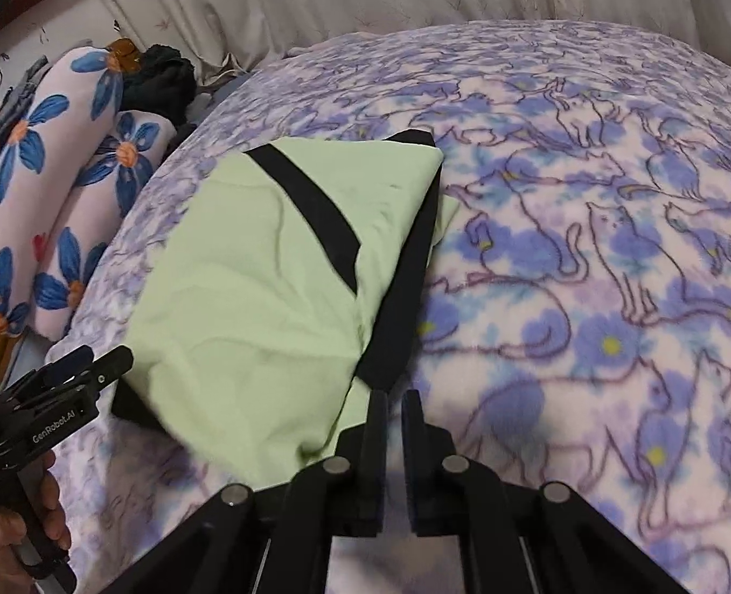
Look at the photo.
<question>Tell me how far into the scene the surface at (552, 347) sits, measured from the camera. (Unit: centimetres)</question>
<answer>About 17.7 cm</answer>
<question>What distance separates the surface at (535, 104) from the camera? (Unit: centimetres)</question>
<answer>About 30.2 cm</answer>
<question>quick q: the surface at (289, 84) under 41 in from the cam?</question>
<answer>Yes</answer>
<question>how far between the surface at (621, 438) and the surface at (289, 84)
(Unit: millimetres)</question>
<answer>About 784 mm</answer>
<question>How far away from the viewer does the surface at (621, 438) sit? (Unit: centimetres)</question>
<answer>About 13.2 cm</answer>
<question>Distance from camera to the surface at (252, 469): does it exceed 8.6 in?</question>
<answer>No</answer>
